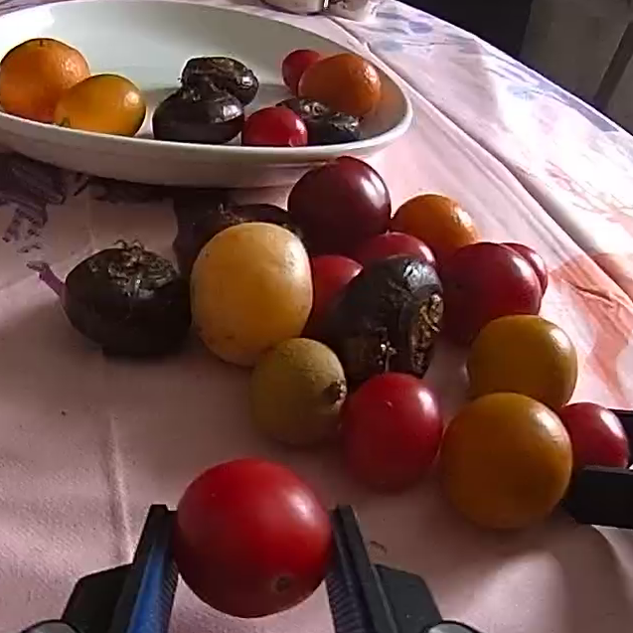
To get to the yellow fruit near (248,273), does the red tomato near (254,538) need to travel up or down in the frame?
Up.
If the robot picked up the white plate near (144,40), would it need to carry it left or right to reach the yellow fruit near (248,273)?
Right.
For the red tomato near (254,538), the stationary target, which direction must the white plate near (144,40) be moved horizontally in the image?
Right.
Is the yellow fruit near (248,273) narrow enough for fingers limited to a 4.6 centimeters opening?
Yes.
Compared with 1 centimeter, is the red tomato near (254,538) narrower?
No.
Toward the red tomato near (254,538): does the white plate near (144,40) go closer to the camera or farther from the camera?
Closer.
